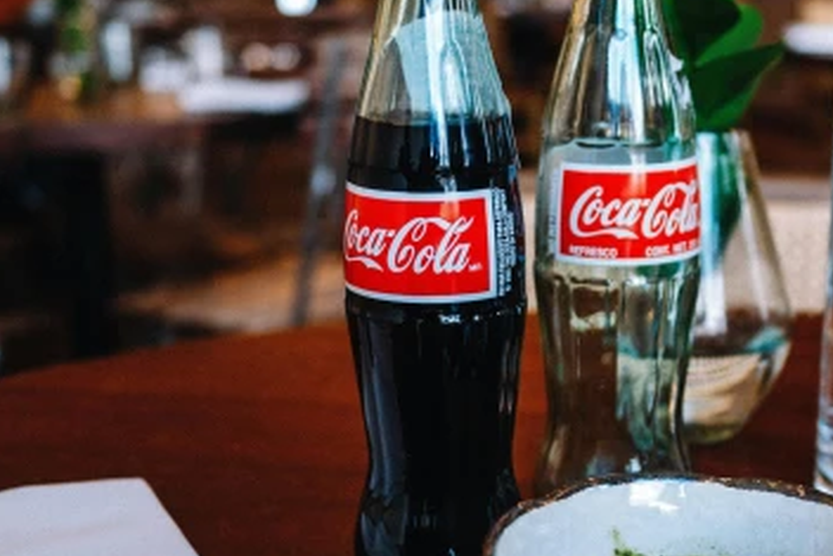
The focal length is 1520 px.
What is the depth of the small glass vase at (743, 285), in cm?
96.5
